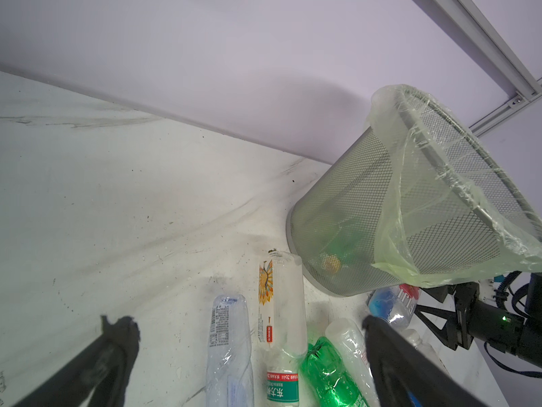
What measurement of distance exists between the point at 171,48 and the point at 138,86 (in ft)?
0.332

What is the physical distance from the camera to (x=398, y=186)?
0.273 m

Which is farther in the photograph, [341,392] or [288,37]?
[288,37]

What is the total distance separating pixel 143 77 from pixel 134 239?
0.293m

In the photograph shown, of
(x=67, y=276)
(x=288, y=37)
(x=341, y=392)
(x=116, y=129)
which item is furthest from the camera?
(x=288, y=37)

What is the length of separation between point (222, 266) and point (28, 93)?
0.404 meters

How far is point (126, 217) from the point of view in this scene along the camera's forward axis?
0.324 metres

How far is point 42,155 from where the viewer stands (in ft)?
0.993

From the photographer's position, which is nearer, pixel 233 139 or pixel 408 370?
pixel 408 370

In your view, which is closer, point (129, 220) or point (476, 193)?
point (476, 193)

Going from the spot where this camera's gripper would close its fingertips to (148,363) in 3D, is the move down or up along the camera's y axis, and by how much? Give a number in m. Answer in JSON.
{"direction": "down", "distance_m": 0.128}

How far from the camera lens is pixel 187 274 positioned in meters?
0.334

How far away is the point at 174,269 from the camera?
1.076ft

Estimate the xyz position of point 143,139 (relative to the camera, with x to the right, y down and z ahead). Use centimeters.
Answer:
(-23.7, -11.1, 40.5)

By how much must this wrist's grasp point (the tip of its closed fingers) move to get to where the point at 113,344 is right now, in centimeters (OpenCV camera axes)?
(-4.7, -0.4, -2.1)

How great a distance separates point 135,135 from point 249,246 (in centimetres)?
28.3

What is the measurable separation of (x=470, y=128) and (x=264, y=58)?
697 mm

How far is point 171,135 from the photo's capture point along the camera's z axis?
0.441 metres

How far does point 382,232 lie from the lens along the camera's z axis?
1.011 ft

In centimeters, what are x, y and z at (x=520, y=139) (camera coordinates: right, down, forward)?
(67.6, -16.3, 67.5)

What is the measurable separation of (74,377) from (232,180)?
421mm

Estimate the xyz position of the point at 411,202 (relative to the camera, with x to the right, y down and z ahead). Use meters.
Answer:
(0.155, -0.001, 0.268)

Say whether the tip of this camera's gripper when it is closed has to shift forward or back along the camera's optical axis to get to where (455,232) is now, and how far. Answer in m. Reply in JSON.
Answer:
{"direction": "forward", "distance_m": 0.161}

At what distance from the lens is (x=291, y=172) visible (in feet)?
1.938

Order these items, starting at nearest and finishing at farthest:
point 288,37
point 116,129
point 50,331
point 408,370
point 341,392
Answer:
point 408,370, point 50,331, point 341,392, point 116,129, point 288,37

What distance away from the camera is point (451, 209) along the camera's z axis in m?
0.247

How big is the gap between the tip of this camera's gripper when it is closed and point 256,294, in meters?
0.300
